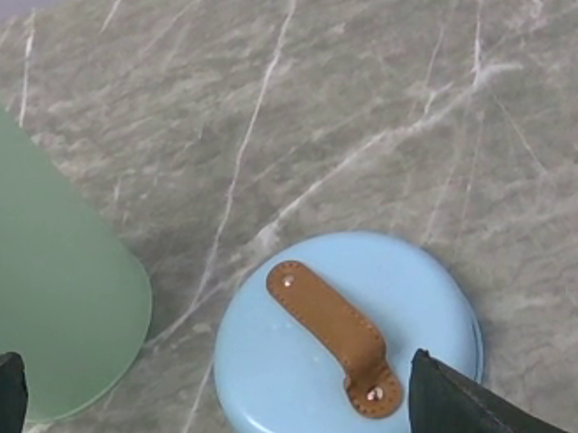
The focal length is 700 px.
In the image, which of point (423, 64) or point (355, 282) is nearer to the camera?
point (355, 282)

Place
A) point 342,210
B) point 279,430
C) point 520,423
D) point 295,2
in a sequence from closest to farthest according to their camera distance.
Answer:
point 520,423 → point 279,430 → point 342,210 → point 295,2

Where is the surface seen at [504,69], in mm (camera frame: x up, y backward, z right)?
(72, -359, 106)

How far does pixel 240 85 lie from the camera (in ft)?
1.371

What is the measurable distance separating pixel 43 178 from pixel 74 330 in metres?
0.066

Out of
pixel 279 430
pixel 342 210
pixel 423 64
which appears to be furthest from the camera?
pixel 423 64

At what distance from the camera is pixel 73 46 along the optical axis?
19.85 inches

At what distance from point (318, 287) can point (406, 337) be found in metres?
0.040

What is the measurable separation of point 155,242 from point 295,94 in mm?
114

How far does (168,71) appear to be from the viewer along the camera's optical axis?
1.475ft

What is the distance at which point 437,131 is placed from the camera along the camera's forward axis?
349mm

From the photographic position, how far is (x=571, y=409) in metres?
0.253

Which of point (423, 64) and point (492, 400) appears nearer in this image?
point (492, 400)

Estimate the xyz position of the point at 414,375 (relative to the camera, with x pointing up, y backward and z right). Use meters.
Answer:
(-0.032, -0.140, 0.025)

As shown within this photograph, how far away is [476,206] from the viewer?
31.7cm

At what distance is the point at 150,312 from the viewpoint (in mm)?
339

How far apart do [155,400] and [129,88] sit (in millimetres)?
223

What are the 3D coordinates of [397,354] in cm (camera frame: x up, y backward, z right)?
(-5.2, -25.8, 4.0)

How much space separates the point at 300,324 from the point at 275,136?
136mm

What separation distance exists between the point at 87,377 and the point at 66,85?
0.245 m

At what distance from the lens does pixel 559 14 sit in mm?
368

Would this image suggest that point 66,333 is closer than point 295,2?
Yes

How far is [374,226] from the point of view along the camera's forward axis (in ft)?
1.076
